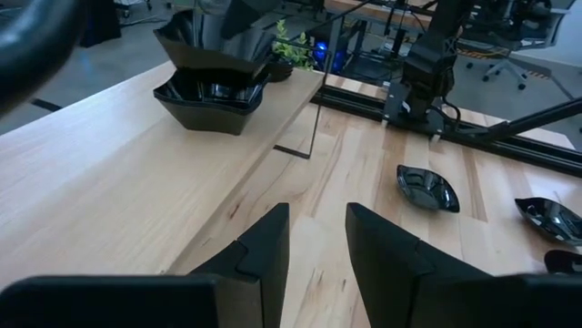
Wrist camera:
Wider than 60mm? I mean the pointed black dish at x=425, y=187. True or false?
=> true
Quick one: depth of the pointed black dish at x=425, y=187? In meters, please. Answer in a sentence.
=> The pointed black dish at x=425, y=187 sits 0.443m from the camera.
